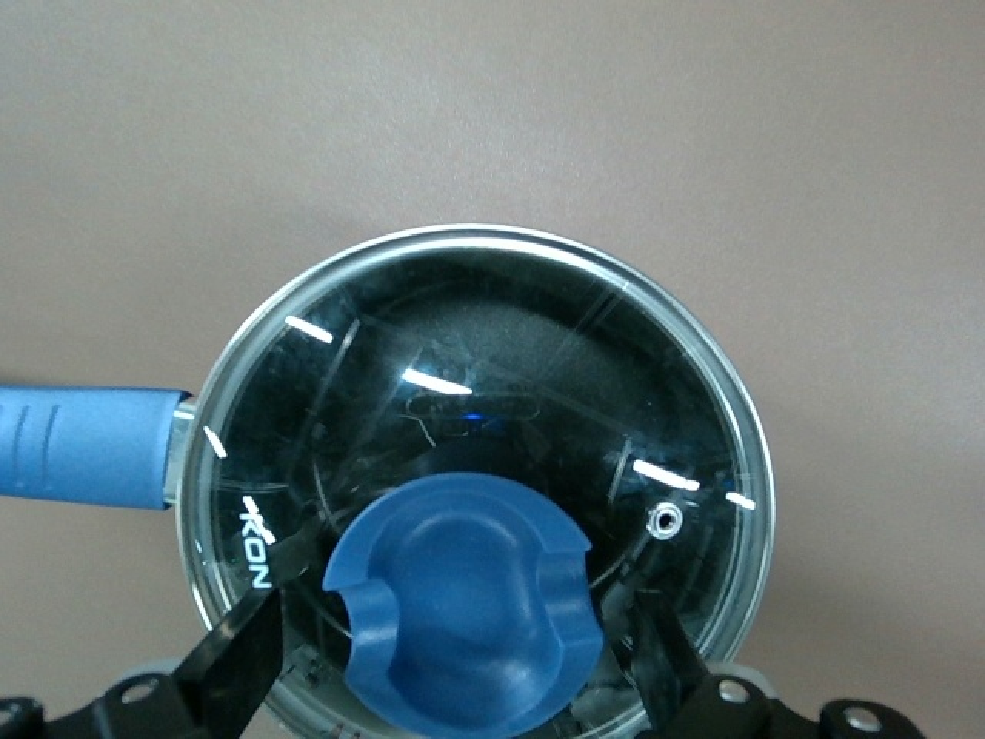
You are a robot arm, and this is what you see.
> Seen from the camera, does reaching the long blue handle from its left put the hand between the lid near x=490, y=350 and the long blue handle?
no
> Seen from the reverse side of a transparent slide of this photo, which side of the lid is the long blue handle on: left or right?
right
